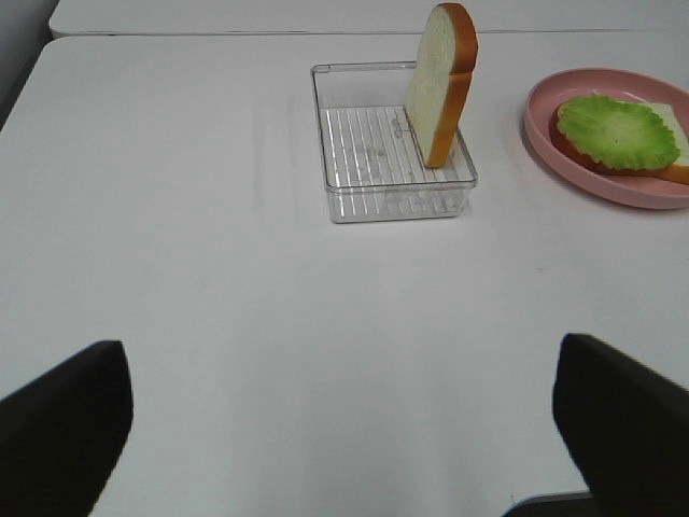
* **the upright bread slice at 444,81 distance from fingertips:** 39.9 centimetres
